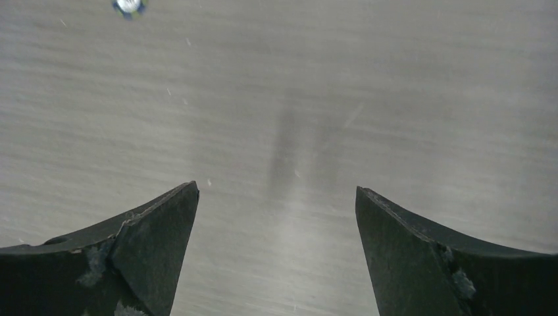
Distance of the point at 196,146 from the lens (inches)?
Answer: 12.1 inches
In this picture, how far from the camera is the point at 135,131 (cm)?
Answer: 31.7 centimetres
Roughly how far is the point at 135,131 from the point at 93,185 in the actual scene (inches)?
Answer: 3.2 inches
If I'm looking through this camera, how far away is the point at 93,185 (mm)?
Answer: 326 millimetres
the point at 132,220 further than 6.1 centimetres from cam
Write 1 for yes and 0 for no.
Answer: 1
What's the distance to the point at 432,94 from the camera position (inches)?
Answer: 10.8 inches
